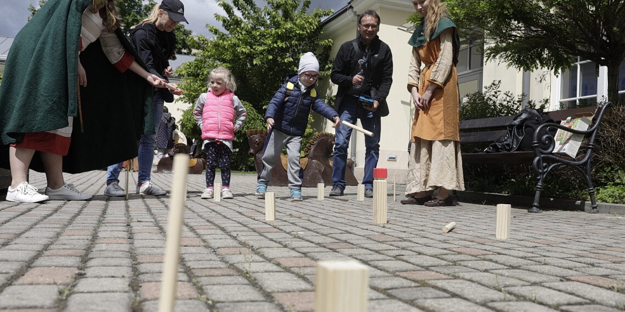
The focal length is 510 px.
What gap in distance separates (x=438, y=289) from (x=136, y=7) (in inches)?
1416

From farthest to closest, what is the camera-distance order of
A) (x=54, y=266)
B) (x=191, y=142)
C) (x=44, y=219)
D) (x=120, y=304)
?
(x=191, y=142)
(x=44, y=219)
(x=54, y=266)
(x=120, y=304)

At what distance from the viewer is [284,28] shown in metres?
18.6

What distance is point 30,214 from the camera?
3.86m

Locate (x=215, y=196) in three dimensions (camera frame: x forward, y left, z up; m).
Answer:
(5.76, 1.10, -0.46)

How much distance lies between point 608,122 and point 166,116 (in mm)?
13136

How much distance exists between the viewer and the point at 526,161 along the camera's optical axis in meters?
6.34

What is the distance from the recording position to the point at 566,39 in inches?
275

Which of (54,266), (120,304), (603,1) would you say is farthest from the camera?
(603,1)

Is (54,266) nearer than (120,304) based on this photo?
No

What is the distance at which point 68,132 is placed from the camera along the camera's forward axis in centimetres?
479

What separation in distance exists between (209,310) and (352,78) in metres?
5.48

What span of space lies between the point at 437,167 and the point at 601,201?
2.11m

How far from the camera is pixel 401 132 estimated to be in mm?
15789

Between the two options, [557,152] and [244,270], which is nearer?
[244,270]

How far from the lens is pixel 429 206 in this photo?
230 inches

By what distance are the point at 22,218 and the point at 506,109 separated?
23.6 ft

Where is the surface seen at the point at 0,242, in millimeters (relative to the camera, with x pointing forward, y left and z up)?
(2613, 1605, -447)

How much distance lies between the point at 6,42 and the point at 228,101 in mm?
42164

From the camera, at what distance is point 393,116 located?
15.6 metres

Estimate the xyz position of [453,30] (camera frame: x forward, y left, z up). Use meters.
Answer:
(5.77, -1.59, 1.43)

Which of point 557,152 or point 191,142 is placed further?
point 191,142

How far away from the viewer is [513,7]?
20.9ft
